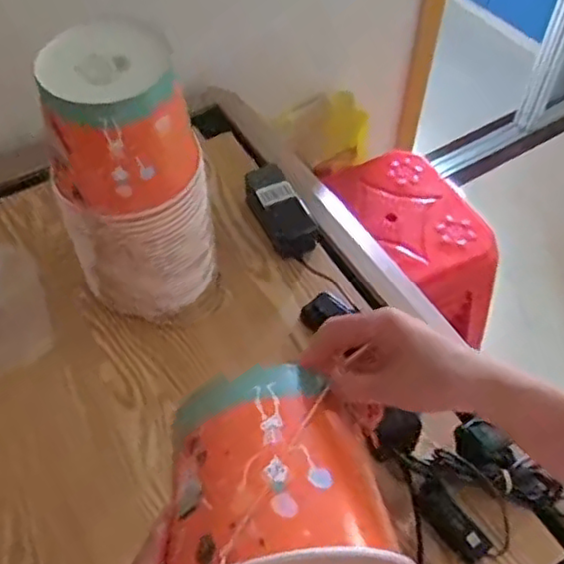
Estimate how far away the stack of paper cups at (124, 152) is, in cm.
72.9
